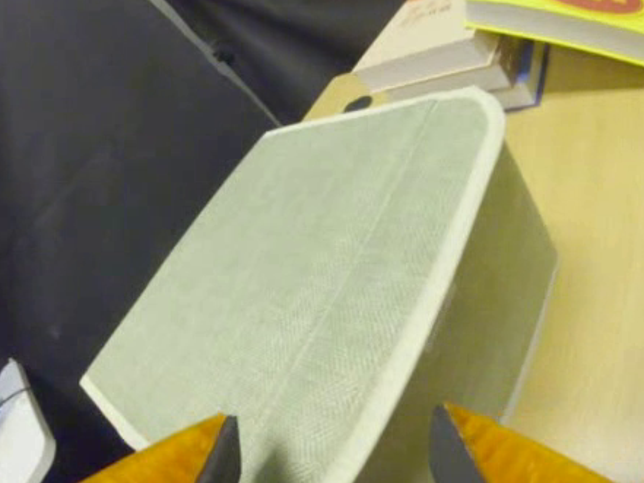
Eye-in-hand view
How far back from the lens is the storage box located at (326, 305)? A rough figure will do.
Close to 20 centimeters.

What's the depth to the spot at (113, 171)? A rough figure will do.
I'd estimate 107 centimeters.

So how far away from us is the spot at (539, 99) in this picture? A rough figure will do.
Approximately 48 centimeters.

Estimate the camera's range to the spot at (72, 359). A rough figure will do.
Maybe 108 centimeters.

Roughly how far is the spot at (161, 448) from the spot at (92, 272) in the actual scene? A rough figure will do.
The distance is about 110 centimeters.

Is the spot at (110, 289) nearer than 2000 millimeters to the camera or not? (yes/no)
yes

